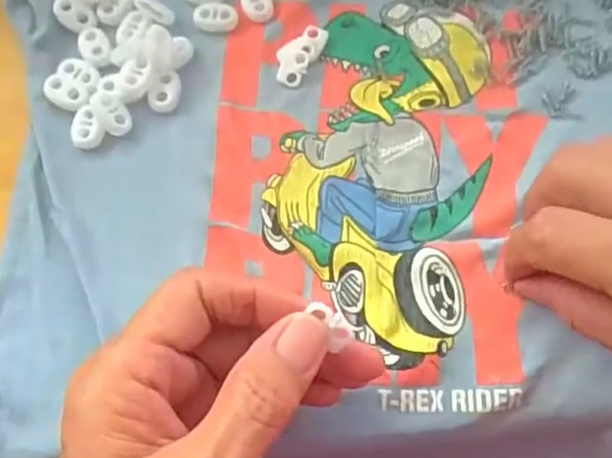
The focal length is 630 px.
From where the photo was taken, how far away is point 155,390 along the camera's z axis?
189mm

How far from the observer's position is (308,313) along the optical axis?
204 mm

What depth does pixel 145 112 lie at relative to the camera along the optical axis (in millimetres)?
306

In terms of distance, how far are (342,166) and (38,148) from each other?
14.2 cm

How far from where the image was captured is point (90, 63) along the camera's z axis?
31.1 cm

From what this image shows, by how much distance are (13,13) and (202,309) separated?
214 millimetres

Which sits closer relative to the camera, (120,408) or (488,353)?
(120,408)

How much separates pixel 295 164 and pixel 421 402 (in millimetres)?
119

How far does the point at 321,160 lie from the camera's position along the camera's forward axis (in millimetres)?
293

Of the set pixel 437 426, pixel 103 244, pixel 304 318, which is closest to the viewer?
pixel 304 318

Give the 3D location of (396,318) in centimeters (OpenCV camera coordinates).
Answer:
(3.8, 3.7, 26.4)

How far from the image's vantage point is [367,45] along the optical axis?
318mm

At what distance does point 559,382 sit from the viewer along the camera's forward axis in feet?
0.823

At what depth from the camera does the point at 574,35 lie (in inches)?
12.41

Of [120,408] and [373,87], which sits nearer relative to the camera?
[120,408]

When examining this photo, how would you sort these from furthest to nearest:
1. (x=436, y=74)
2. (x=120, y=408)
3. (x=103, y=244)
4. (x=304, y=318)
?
(x=436, y=74), (x=103, y=244), (x=304, y=318), (x=120, y=408)

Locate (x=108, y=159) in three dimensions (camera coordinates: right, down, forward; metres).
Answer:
(-0.093, -0.032, 0.296)

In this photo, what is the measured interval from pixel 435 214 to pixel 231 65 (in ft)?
0.408

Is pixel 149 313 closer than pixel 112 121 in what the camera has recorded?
Yes

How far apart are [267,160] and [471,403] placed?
13.8 centimetres

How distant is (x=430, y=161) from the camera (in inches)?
11.51

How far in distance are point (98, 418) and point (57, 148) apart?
0.521 ft

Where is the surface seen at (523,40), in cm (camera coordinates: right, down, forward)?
(10.8, -9.4, 31.4)
